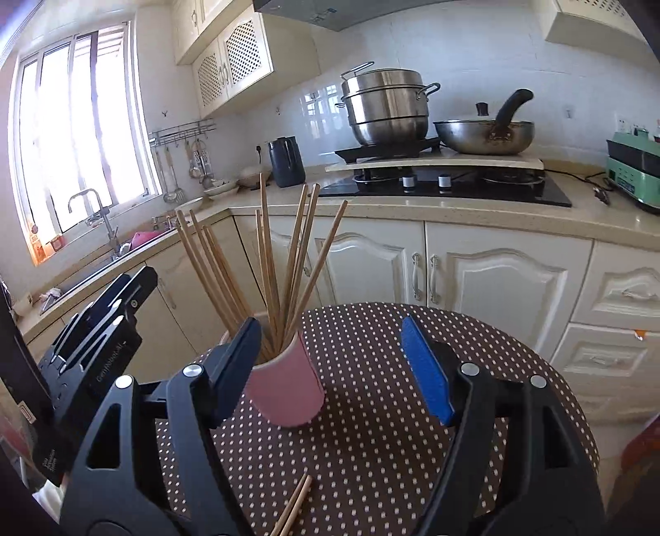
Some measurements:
How far is the pink cup located at (285, 391) from where the picture was taken, in m? Digits only. 0.210
camera to the spot at pixel (505, 123) distance pls
(in m) Digits only. 0.420
How distant is the spot at pixel (477, 252) from the pink cup located at (285, 391), in m? Digits only. 0.489
How far away does the spot at pixel (253, 222) sit from the point where this was shot, in m? Digits only. 0.972
In this photo, does the spot at pixel (477, 252) lie less than 0.69 m from the point the shot was taken from? Yes
What depth does the camera see the spot at pixel (266, 246) at, in m? Digits only. 0.244
Distance of the spot at pixel (281, 255) from camera < 2 m? Yes
Would the spot at pixel (156, 388) be more than 0.042 m from the camera in this shot? Yes
